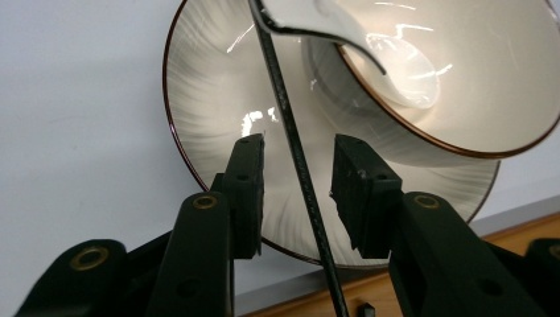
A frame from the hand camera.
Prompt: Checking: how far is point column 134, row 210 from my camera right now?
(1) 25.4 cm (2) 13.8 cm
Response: 2

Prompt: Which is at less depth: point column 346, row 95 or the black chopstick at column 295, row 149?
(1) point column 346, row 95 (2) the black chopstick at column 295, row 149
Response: 1

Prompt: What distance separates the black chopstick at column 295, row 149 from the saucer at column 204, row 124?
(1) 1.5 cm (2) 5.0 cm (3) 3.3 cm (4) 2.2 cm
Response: 2

